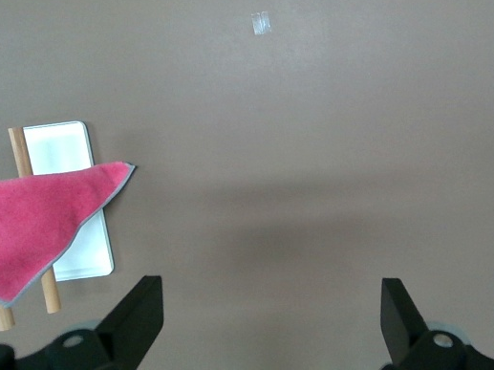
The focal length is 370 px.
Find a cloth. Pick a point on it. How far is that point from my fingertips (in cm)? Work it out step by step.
Where the fingertips would meet: at (274, 284), depth ~ 16.4 cm
Cloth: at (38, 212), depth ~ 45.2 cm
Forward = object depth - fingertip depth = 45.2 - 16.4 = 28.8 cm
Right of the fingertips ~ -30.8 cm
Down from the fingertips ~ 2.2 cm
Total distance = sqrt(forward**2 + right**2 + down**2) = sqrt(28.8**2 + (-30.8)**2 + 2.2**2) = 42.2 cm
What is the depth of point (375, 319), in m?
0.594
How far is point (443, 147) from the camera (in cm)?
55.6
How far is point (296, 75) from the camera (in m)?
0.538
